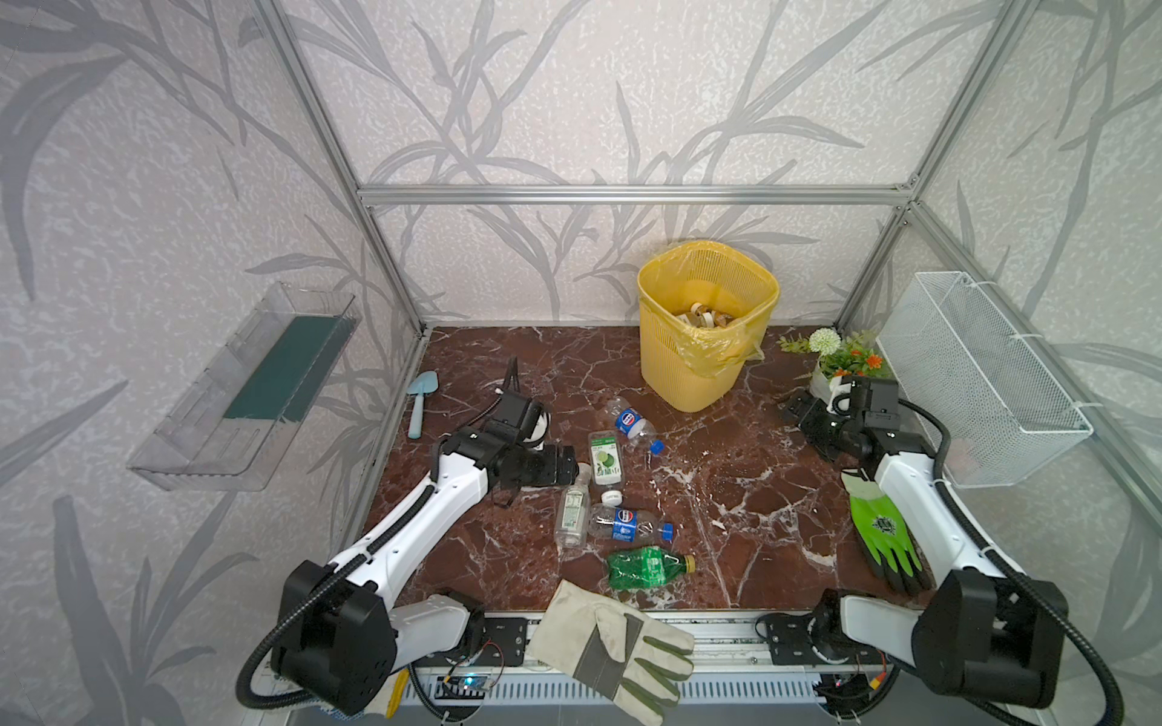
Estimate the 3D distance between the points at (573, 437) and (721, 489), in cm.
34.2
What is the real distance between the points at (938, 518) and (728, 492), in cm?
47.5
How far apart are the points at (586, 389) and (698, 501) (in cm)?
37.5
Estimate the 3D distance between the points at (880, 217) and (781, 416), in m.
0.604
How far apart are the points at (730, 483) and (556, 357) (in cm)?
53.3
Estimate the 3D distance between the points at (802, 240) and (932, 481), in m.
0.718
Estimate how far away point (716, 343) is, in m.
0.802
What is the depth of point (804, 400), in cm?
77.9
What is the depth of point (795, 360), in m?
1.172
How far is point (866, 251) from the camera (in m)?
1.114
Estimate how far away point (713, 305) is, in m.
1.083
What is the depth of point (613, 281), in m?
1.180
